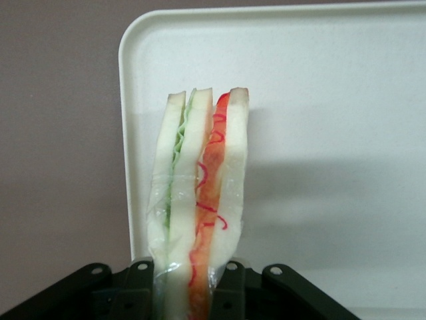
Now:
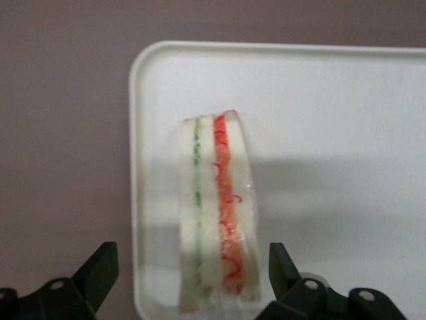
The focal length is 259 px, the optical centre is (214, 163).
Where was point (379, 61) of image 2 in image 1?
[396, 19]
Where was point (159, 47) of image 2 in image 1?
[148, 19]
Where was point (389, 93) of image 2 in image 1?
[409, 56]
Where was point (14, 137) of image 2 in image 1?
[0, 126]
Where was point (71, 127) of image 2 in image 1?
[60, 113]
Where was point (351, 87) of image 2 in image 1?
[364, 51]
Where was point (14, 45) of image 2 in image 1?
out of view
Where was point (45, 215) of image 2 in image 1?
[37, 209]
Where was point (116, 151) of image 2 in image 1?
[108, 136]
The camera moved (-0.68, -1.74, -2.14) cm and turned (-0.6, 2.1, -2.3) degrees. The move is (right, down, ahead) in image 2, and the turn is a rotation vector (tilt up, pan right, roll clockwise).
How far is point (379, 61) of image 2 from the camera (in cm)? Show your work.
Same point in image 1: (396, 19)
Lens distortion: small
Without the rotation = (396, 19) rotated by (0.6, -2.1, 2.3) degrees = (389, 26)
Parallax in y = 26 - 61 = -35 px
Pixels from centre = 26 - 163 = -137 px
Depth = (focal length × move down - pixels from centre × move ahead) / parallax = (259 × (-1.74) - (-137) × (-2.14)) / (-35) = (-450.66 - 293.18) / (-35) = -743.84 / (-35) = 21.3 cm
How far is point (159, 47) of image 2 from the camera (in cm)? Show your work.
Same point in image 1: (148, 19)
Lens distortion: small
Without the rotation = (148, 19) rotated by (0.6, -2.1, 2.3) degrees = (143, 11)
Parallax in y = 11 - 47 = -36 px
Pixels from centre = 11 - 163 = -152 px
Depth = (focal length × move down - pixels from centre × move ahead) / parallax = (259 × (-1.74) - (-152) × (-2.14)) / (-36) = (-450.66 - 325.28) / (-36) = -775.94 / (-36) = 21.6 cm
